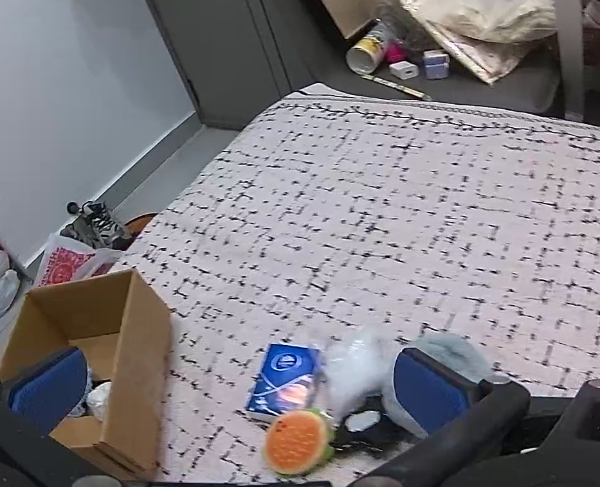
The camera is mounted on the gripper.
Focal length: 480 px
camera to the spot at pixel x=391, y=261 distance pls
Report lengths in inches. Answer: 19.5
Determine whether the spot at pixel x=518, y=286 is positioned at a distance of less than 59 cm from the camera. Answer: yes
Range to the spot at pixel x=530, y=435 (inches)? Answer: 3.2
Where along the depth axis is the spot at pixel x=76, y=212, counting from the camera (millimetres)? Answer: 1476
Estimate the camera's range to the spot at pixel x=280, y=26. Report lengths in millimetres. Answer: 1333
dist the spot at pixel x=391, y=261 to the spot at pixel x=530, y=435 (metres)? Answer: 0.416
